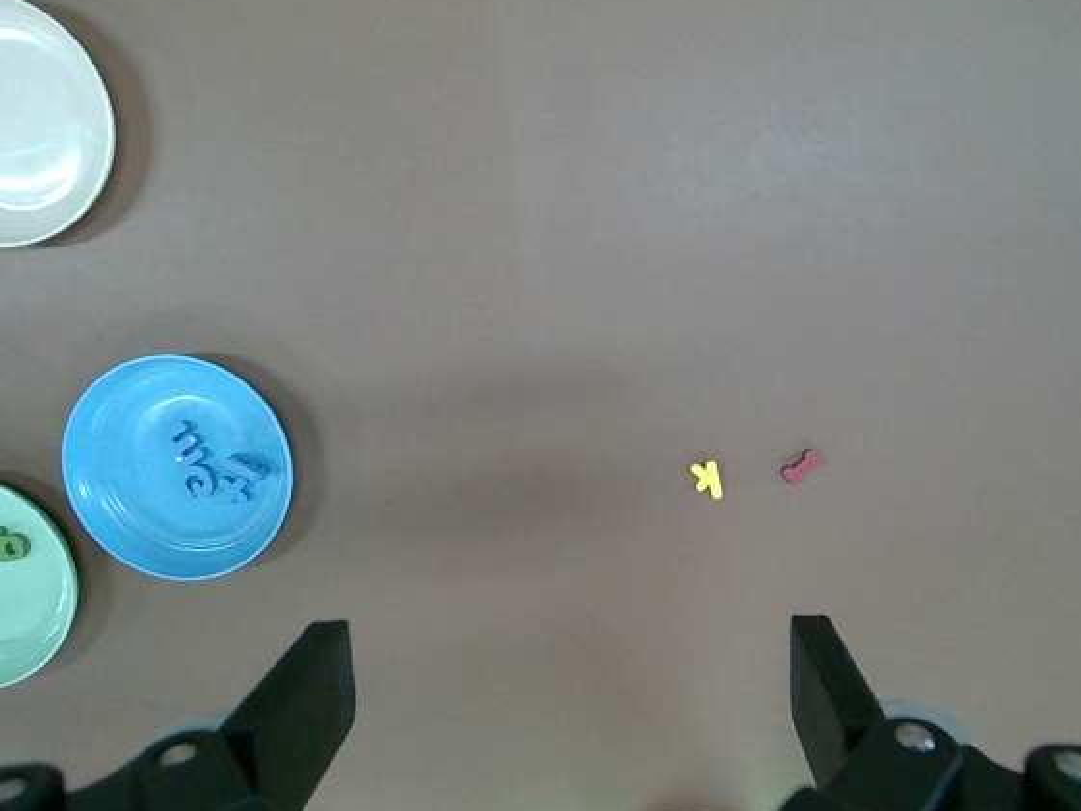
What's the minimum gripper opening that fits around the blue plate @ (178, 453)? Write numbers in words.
nineteen centimetres
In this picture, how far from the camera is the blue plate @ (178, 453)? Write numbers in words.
sixty-five centimetres
